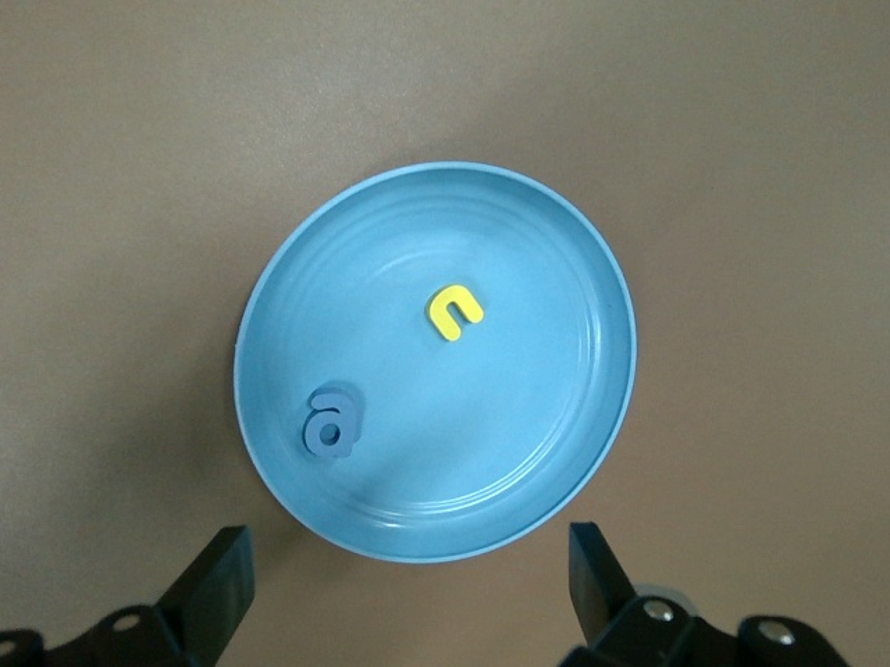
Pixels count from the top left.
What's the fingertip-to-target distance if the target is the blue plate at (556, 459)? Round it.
roughly 15cm

